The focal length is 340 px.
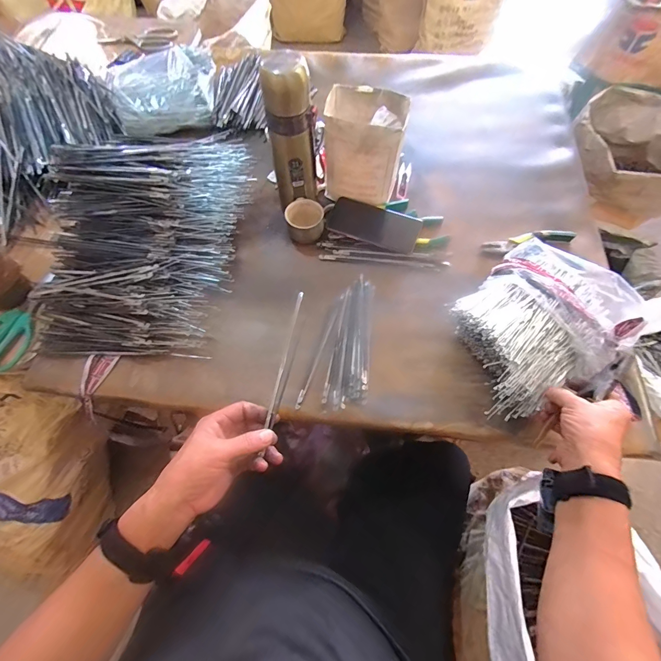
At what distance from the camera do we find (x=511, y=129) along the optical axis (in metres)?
0.717

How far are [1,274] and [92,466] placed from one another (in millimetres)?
483

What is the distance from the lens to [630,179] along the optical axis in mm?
938

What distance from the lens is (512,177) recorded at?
2.187ft

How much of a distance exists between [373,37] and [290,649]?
2.570m

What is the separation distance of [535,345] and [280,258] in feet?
1.321

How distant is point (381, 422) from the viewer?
0.466 m

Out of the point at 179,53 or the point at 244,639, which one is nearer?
the point at 244,639

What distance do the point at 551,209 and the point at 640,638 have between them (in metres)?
0.609

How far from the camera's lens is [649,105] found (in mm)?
1010

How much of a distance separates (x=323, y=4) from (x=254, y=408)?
230.6cm

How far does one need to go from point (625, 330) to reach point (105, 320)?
27.55 inches

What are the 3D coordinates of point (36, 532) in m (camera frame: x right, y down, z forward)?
(-0.618, 0.424, 0.717)

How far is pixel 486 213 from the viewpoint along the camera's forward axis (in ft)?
2.062

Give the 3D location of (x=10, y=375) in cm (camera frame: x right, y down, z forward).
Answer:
(-51.0, 7.2, 54.4)

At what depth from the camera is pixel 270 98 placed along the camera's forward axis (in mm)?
434

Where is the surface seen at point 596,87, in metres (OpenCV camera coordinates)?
(0.843, -0.770, 1.081)

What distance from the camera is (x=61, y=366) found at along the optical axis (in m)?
0.488

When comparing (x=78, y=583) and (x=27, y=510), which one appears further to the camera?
(x=27, y=510)

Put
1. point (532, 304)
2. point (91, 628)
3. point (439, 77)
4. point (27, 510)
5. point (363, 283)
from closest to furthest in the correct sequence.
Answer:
1. point (91, 628)
2. point (532, 304)
3. point (363, 283)
4. point (27, 510)
5. point (439, 77)

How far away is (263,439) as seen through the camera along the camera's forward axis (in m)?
0.354

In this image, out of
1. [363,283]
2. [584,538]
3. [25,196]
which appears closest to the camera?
[584,538]

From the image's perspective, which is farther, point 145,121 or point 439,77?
point 439,77
